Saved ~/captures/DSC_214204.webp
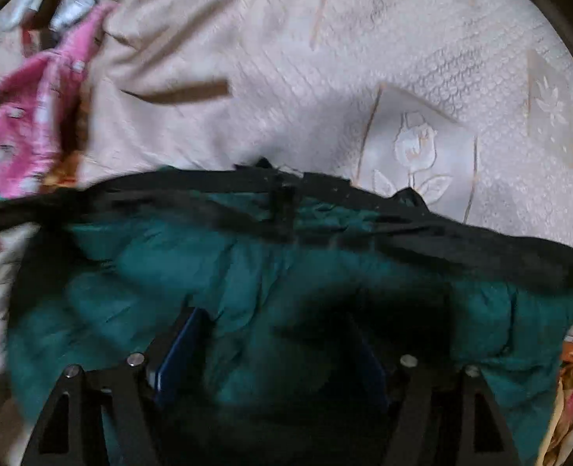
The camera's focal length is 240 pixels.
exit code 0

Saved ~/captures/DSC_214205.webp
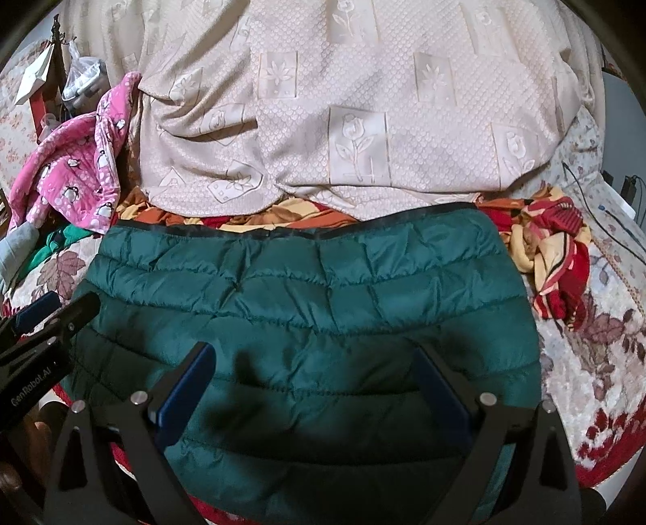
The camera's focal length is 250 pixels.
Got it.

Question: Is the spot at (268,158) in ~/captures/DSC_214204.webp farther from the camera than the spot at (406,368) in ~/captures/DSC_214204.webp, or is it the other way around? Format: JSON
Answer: {"answer": "spot at (268,158) in ~/captures/DSC_214204.webp"}

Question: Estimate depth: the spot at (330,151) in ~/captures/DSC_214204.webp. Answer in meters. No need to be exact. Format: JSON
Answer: {"answer_m": 0.19}

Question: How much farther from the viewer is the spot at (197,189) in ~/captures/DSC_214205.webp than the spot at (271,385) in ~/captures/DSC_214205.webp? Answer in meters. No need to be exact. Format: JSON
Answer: {"answer_m": 0.36}

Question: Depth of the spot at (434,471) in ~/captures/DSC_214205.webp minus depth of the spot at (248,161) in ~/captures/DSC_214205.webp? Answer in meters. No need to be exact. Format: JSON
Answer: {"answer_m": -0.38}

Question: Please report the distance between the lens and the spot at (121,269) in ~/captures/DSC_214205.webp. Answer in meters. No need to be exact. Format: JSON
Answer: {"answer_m": 0.20}

